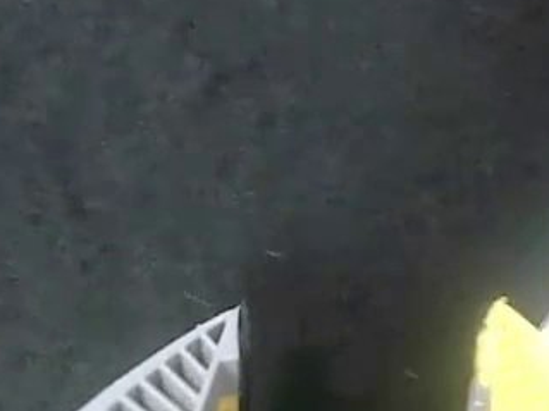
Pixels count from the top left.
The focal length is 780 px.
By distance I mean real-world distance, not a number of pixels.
(1) What's the length of the vector from pixel (9, 145) to pixel (443, 33)? A rough figure will do. Reply in plain English.
Solution: The distance of pixel (9, 145) from pixel (443, 33) is about 82 mm.
(2) depth of pixel (443, 33)
A rough figure will do. Reply in plain English.
Solution: The camera sees pixel (443, 33) at a depth of 148 mm.
(3) how far is pixel (296, 36) from pixel (277, 205) in real life
A rough figure will do. Reply in plain English.
Solution: Going straight from pixel (277, 205) to pixel (296, 36) covers 32 mm.
(4) Could you check if pixel (9, 145) is closer to the camera than 90 mm?
Solution: no
